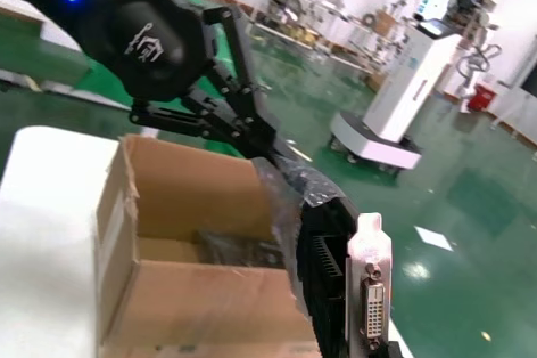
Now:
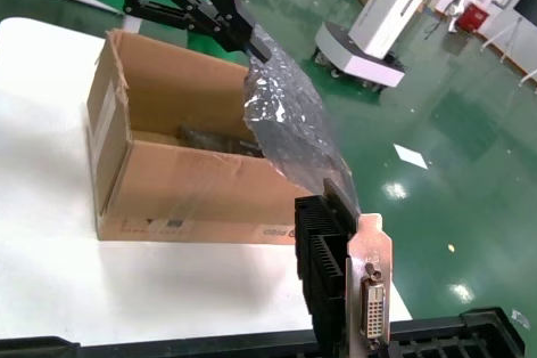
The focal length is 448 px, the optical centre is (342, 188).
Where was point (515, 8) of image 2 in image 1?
[522, 87]
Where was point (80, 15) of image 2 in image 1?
[105, 117]
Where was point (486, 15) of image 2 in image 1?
[493, 94]
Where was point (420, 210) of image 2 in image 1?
[445, 292]
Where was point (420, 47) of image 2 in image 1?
[433, 128]
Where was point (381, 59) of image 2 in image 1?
[396, 143]
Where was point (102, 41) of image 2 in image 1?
[116, 147]
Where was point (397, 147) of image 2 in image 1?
[419, 229]
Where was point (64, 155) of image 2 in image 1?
[67, 271]
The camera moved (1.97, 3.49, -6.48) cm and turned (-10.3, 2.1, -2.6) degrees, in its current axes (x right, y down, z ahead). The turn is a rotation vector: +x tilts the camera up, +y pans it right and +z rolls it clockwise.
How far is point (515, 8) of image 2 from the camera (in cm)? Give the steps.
Same point in image 1: (522, 87)
Lens distortion: small
Without the rotation = (522, 87) rotated by (10.3, -2.1, 2.6) degrees = (519, 9)
Shift in x = 519 - 515 = 4 px, too small to triangulate
Depth by eye ~ 663.3 cm
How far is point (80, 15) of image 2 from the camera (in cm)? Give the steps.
Same point in image 1: (105, 117)
Lens distortion: small
Without the rotation = (105, 117) rotated by (10.3, -2.1, 2.6) degrees = (77, 16)
Shift in x = 77 - 80 = -3 px, too small to triangulate
Depth by eye ~ 227.4 cm
